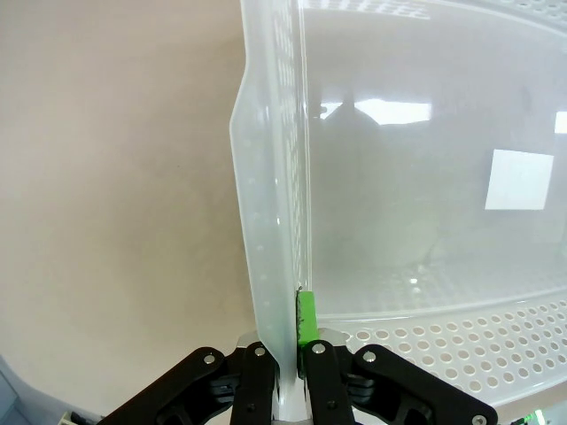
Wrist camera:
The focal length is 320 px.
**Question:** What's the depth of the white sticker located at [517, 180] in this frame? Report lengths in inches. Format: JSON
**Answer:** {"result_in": 5.9}

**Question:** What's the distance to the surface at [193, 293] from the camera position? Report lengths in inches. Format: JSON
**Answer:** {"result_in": 8.2}

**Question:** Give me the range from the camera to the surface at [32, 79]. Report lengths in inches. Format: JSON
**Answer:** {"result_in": 6.1}

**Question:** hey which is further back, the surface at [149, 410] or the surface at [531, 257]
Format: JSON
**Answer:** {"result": "surface at [531, 257]"}

